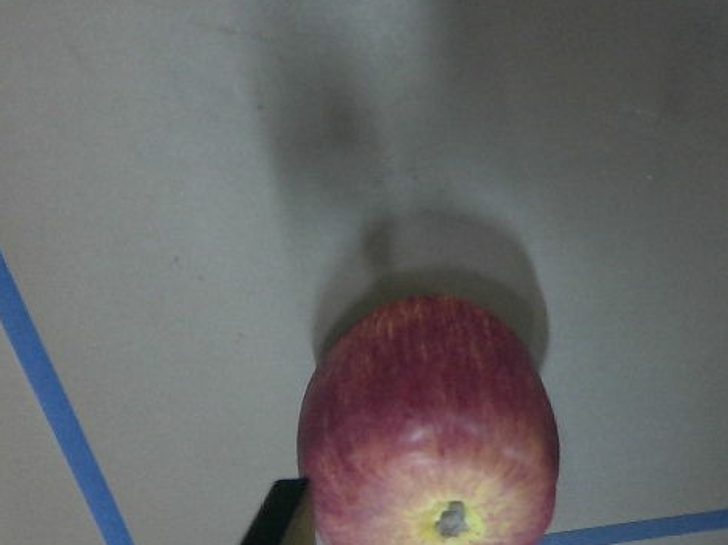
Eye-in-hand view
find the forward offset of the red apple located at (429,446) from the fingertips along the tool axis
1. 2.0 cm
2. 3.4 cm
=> 1
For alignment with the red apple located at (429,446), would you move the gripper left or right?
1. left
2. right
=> 1
